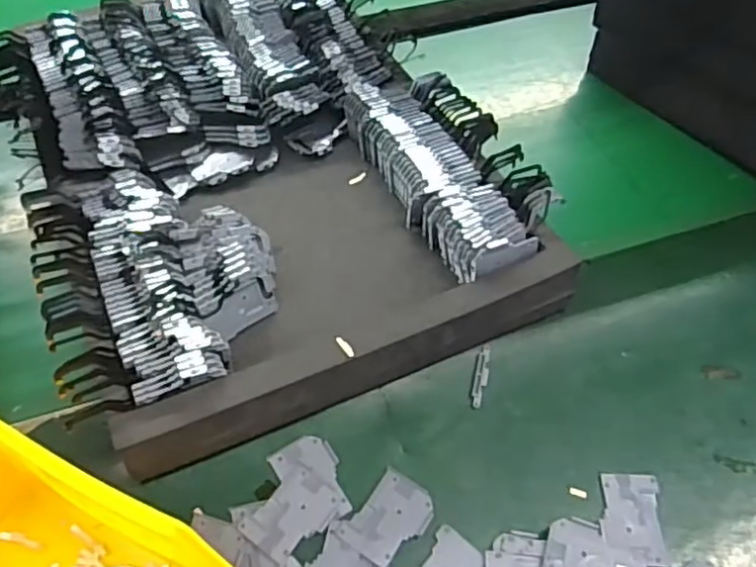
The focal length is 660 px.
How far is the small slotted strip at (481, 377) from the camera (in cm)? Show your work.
Endpoints: (487, 345), (475, 409)
Actual size ≈ 3.9 cm
Apparent size = √((487 - 475)² + (409 - 345)²) = 65 px
Distance from the camera = focal length × actual size / apparent size = 660 × 3.9 / 65 = 39.6 cm
